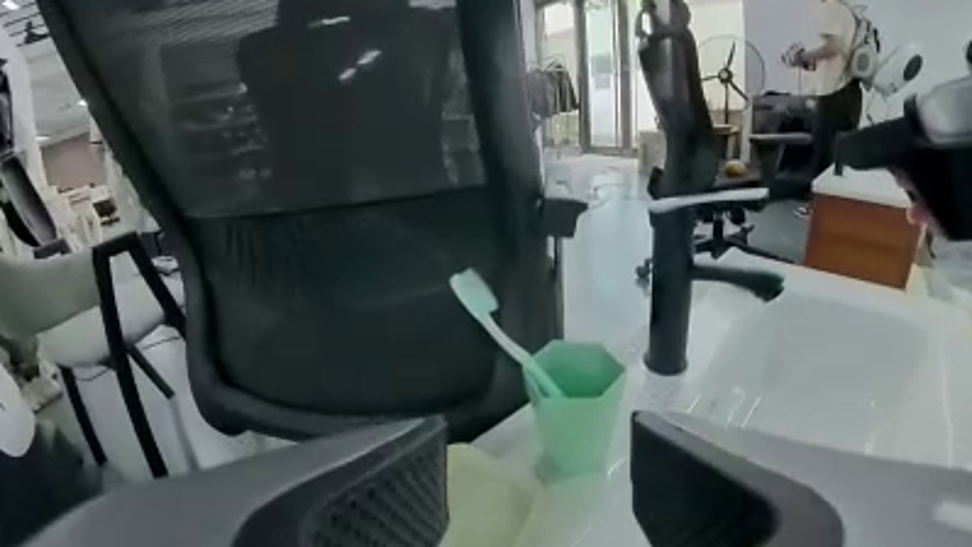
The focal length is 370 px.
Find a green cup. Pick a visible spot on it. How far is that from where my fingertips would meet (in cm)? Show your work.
Where the fingertips would meet: at (569, 410), depth ≈ 11.0 cm
Green cup: at (577, 426), depth ≈ 22.9 cm
Ahead = object depth - fingertip depth = 22.9 - 11.0 = 11.9 cm
Right of the fingertips ≈ 1.5 cm
Down from the fingertips ≈ 7.0 cm
Distance = √(ahead² + right² + down²) = √(11.9² + 1.5² + 7.0²) = 13.9 cm
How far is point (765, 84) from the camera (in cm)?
319.2
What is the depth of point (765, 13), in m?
2.993
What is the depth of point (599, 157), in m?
5.148
